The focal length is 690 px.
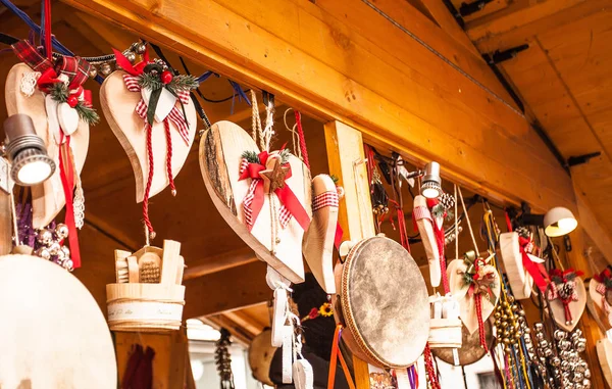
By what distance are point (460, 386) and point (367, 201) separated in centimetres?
194

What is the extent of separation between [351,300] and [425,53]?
1.41m

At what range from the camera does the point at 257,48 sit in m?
1.73

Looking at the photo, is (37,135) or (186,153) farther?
(186,153)

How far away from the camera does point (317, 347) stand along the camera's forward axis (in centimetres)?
303

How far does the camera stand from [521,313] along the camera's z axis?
2930mm

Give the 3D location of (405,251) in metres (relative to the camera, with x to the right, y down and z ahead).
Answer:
(0.28, 0.16, 1.95)

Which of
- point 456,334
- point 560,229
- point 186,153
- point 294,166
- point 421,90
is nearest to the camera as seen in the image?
point 186,153

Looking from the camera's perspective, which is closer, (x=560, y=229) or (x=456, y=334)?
(x=456, y=334)

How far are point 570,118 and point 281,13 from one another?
2.25 metres

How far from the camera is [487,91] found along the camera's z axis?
3.27 meters

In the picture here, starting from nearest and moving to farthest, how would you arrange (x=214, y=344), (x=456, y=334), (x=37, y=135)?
1. (x=37, y=135)
2. (x=456, y=334)
3. (x=214, y=344)

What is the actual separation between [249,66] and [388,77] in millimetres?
777

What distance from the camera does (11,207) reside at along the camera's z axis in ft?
3.83

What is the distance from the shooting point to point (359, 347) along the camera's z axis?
1.71m

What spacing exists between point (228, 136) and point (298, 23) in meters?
0.56

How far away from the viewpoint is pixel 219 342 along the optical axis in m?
4.06

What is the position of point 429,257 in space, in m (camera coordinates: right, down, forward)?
(0.40, 0.20, 2.22)

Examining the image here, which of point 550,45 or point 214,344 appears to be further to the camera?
point 214,344

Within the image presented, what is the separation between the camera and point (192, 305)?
4016 millimetres

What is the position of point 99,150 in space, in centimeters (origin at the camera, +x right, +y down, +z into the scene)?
(-91, -19, 305)

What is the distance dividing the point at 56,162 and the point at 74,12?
4.44ft

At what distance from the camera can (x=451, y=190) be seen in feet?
11.2
